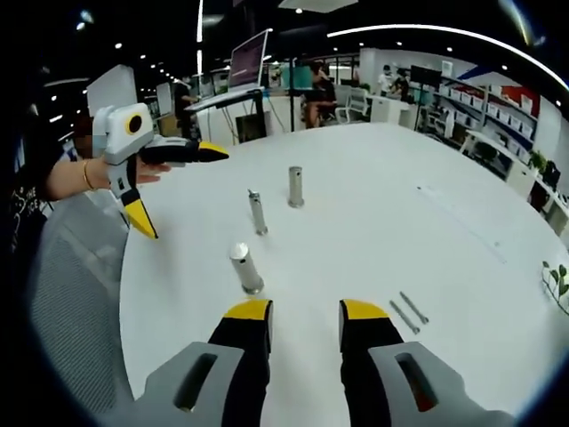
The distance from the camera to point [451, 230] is 0.25 m.
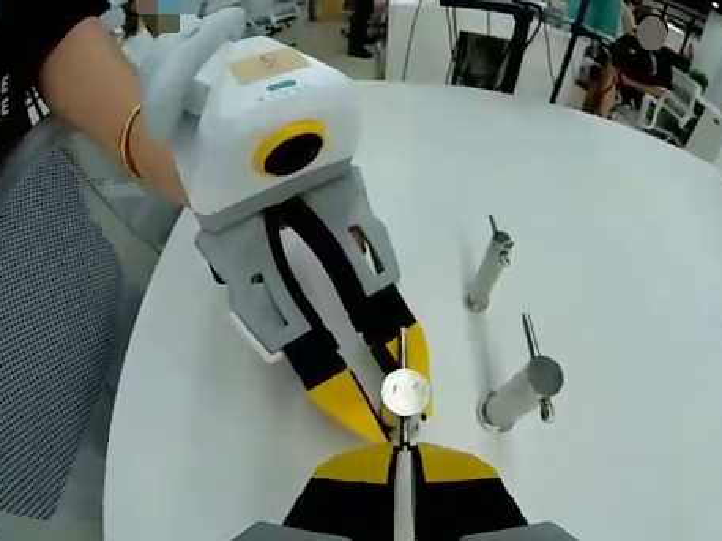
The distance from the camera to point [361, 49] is 2.95 m.
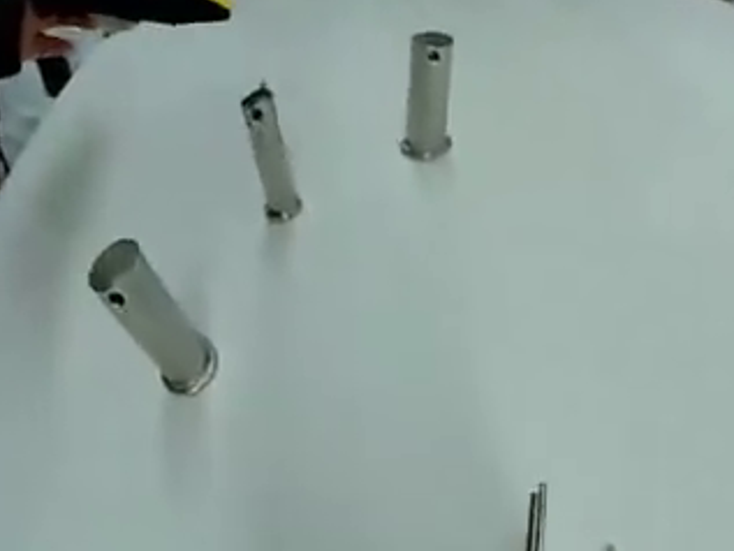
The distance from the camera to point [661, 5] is 0.45 m.
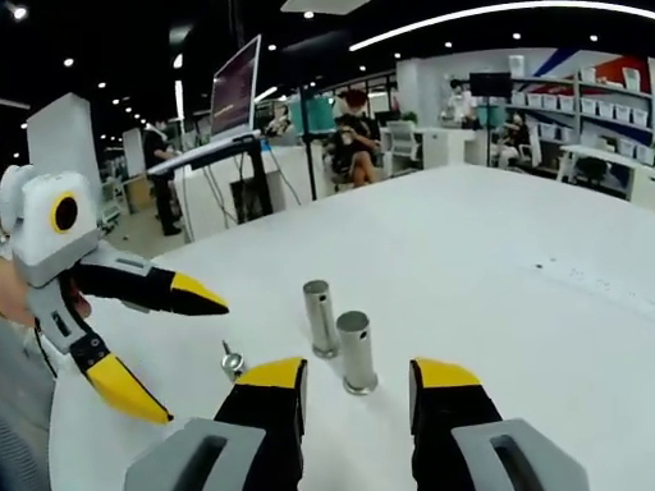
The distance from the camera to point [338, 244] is 0.40 m.
